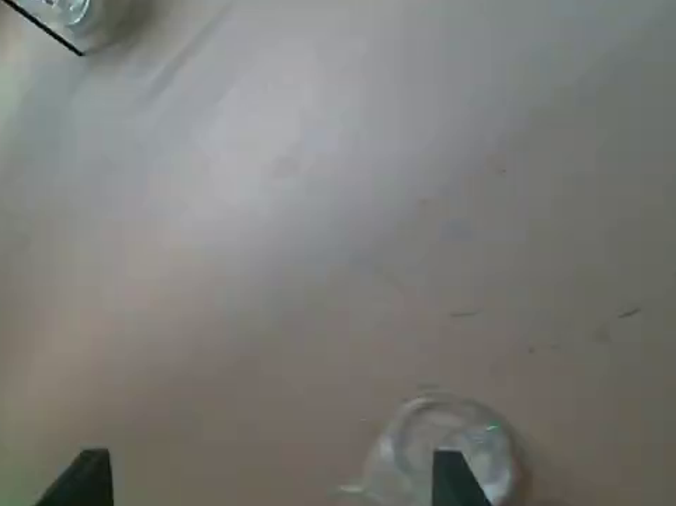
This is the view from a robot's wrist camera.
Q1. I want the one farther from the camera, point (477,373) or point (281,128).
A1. Looks like point (281,128).

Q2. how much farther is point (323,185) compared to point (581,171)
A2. 8.4 centimetres farther.

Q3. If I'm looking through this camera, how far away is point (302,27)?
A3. Maybe 46.2 centimetres.

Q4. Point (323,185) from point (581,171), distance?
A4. roughly 18.6 centimetres

